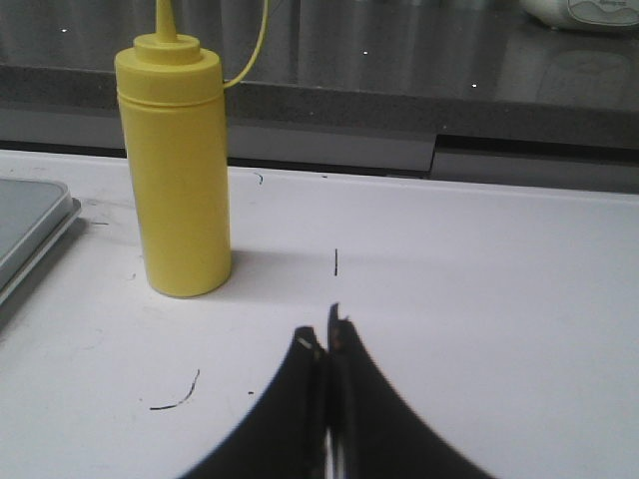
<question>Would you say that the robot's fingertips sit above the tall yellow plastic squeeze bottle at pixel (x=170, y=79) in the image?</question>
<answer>No.</answer>
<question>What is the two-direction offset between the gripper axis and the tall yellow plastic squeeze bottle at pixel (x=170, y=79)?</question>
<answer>Translate 8.5 cm to the left and 5.2 cm up.</answer>
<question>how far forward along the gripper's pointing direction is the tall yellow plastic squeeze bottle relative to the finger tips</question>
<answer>Something like 18.5 cm.</answer>
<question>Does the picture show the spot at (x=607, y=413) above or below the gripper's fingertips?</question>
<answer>The spot at (x=607, y=413) appears below the gripper's fingertips in the picture.</answer>
